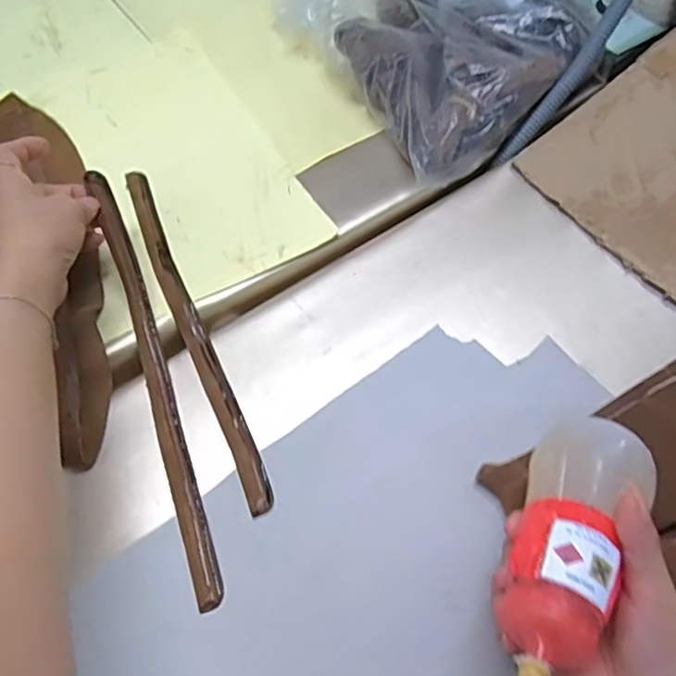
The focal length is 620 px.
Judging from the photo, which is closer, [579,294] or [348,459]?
[348,459]

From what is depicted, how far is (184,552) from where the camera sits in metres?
0.395

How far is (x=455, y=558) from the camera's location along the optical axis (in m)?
0.395

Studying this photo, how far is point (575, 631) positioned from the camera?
0.281 meters

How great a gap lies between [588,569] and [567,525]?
22mm

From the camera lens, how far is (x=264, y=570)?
1.288 feet

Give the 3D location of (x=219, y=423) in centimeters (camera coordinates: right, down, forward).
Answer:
(-8.4, 6.1, 44.0)

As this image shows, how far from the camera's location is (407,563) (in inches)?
15.60

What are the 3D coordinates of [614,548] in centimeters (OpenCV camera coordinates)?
(13.6, 10.4, 30.4)

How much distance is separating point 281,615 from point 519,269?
1.042 feet

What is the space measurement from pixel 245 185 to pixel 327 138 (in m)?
0.092

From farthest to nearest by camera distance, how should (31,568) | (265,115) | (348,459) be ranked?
(265,115), (348,459), (31,568)

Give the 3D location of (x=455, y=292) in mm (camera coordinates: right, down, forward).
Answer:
(95, -37, 498)

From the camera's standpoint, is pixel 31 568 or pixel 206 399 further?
pixel 206 399

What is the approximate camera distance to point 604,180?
53.7 centimetres

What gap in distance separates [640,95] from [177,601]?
57.6 centimetres

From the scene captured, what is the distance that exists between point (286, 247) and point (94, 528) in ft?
0.839

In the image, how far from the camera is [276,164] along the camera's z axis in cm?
55.6

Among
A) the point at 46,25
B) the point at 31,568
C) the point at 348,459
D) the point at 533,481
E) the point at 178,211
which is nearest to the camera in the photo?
the point at 31,568

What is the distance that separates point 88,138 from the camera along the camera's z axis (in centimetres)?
57.0

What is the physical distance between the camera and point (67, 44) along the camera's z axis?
25.07 inches

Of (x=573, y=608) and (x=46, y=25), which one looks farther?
(x=46, y=25)

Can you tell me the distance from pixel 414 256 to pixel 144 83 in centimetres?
32.7
